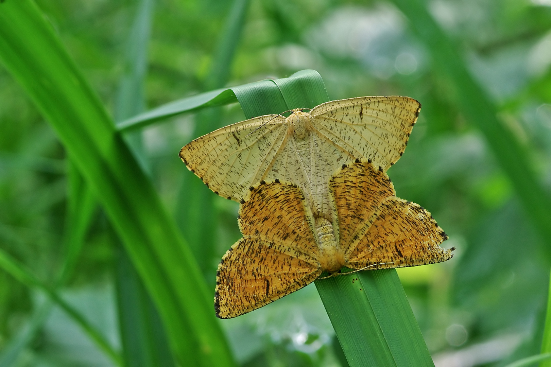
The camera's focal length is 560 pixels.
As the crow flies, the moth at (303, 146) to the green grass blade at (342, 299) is 2.9 centimetres.
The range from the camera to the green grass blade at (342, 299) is 9.2 centimetres.
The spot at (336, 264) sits 9.4 centimetres from the camera.
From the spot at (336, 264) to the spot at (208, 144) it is 3.0 centimetres.
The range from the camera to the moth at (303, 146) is 10.4 centimetres.
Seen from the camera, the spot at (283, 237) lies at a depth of 9.9 centimetres.
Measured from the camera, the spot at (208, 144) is 9.9 centimetres away.
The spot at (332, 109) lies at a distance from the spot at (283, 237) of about 2.4 centimetres.
